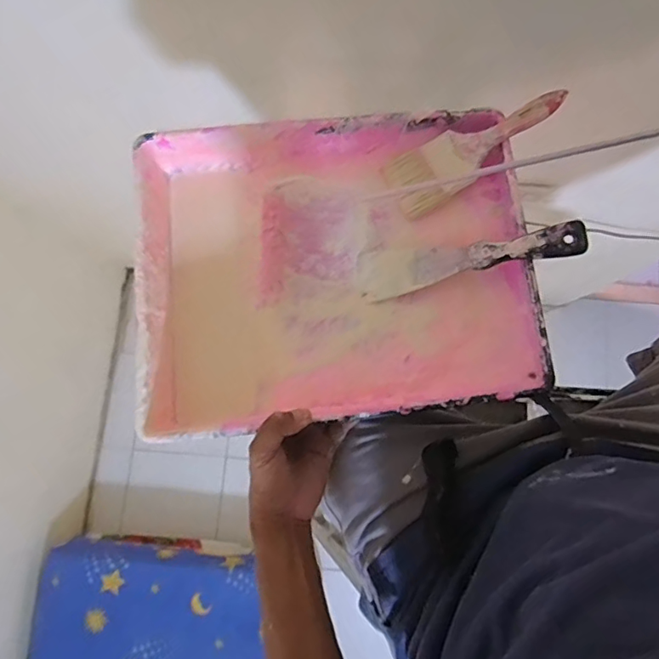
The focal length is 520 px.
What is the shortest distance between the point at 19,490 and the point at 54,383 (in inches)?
15.38

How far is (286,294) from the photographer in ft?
1.66

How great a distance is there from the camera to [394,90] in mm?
913

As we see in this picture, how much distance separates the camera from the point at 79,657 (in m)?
1.99

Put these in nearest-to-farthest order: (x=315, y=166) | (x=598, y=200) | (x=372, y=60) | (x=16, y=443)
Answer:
(x=315, y=166), (x=372, y=60), (x=598, y=200), (x=16, y=443)

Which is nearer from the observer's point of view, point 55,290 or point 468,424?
point 468,424

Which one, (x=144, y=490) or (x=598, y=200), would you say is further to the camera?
(x=144, y=490)

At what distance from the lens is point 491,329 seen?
0.47 meters

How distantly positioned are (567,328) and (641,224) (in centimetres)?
127.6

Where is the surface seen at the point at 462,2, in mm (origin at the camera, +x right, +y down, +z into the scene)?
(215, -525, 782)

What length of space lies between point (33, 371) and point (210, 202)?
5.841 feet

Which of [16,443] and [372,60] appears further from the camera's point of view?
[16,443]

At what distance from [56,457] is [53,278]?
716mm

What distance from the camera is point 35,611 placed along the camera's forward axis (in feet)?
6.77

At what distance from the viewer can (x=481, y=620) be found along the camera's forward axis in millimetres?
332

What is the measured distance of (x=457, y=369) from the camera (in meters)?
0.47

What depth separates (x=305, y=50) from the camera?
2.798 feet

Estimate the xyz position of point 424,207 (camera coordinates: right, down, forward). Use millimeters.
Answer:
(95, -121, 495)

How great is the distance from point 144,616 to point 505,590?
6.617 ft

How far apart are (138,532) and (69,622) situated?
0.40m

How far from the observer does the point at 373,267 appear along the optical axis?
1.604 feet

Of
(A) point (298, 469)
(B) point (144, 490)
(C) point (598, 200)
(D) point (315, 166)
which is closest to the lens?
(A) point (298, 469)

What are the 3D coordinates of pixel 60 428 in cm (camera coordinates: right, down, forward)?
(-105.6, 38.6, 215.4)
